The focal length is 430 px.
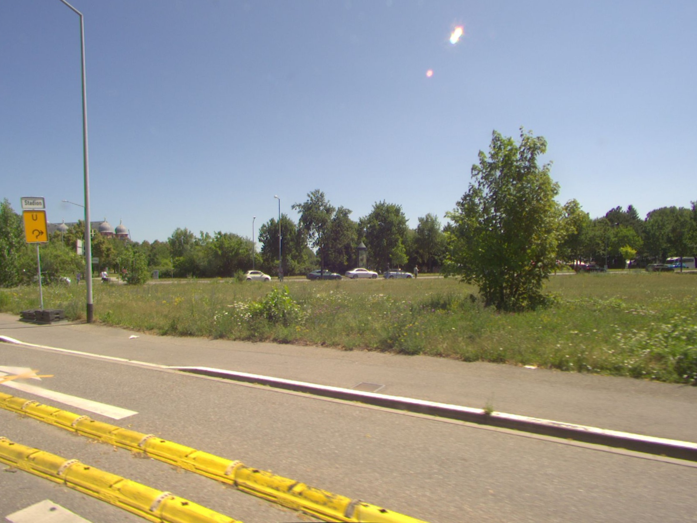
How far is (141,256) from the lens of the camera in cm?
3793

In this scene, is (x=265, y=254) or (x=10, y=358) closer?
(x=10, y=358)

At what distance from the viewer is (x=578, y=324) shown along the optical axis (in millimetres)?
9397

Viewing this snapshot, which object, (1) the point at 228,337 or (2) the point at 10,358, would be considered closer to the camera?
(2) the point at 10,358

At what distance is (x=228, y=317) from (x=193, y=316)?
1.47 meters

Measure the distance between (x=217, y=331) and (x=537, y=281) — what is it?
9.87m

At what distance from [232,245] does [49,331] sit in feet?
210

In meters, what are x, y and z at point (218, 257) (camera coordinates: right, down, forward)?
(-22.10, -0.58, 71.97)

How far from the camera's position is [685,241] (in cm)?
7082

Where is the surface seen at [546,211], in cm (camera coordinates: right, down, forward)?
(550, -134, 1218)

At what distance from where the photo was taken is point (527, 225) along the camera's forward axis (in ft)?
42.3

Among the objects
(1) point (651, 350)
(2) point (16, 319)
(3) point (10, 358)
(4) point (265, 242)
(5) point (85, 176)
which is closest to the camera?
(1) point (651, 350)

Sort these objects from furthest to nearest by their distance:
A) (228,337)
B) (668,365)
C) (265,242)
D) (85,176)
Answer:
1. (265,242)
2. (85,176)
3. (228,337)
4. (668,365)

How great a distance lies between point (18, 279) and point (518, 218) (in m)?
32.4

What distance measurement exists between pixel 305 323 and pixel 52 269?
101ft

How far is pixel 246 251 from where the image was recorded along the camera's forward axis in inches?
2861

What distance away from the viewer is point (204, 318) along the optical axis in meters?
10.2

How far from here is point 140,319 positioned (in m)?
11.3

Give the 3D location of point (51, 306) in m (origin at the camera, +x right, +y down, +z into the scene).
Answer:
(-9.05, 1.31, 12.59)

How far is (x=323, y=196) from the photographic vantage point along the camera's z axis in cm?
5231

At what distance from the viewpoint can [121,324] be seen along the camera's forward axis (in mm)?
11101

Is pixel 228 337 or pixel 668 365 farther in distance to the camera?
pixel 228 337

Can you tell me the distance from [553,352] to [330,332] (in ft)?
12.6
